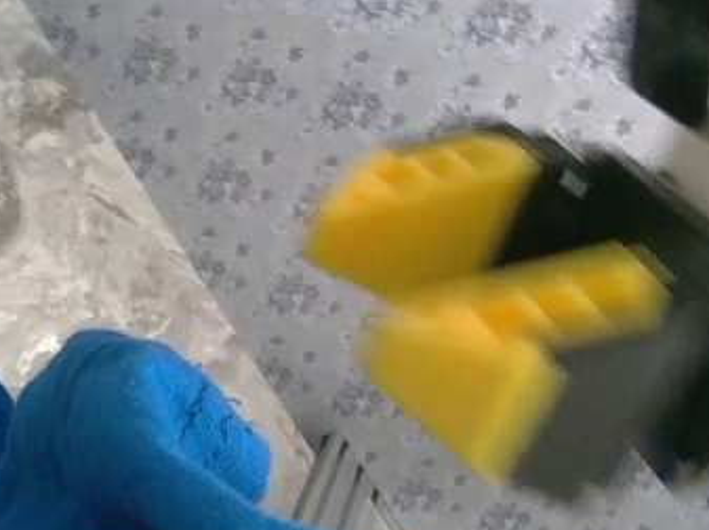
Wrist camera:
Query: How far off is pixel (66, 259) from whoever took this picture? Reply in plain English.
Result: The depth is 52.8 cm.
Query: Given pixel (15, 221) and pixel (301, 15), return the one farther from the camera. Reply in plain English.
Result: Pixel (301, 15) sits farther back.
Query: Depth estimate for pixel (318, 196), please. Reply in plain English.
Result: Maybe 70.8 cm.
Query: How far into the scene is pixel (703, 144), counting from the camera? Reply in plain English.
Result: That's 21.4 cm.
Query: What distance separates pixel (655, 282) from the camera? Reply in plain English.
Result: Roughly 18.1 cm.
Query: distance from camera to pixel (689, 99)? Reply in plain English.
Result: About 20.8 cm.
